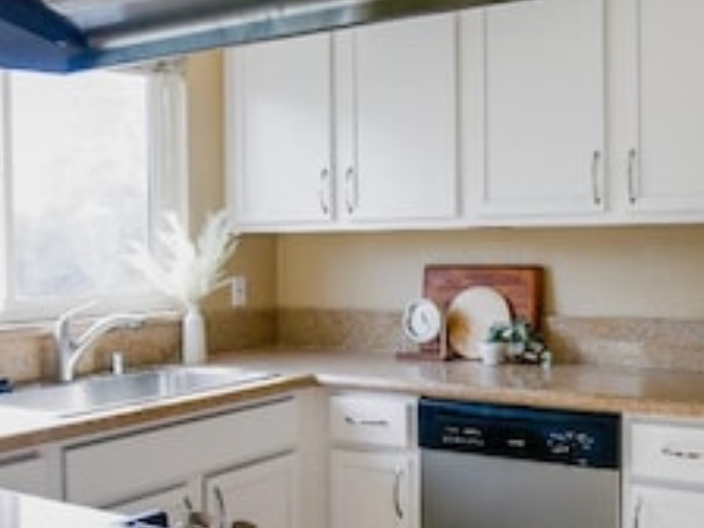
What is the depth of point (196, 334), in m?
3.055
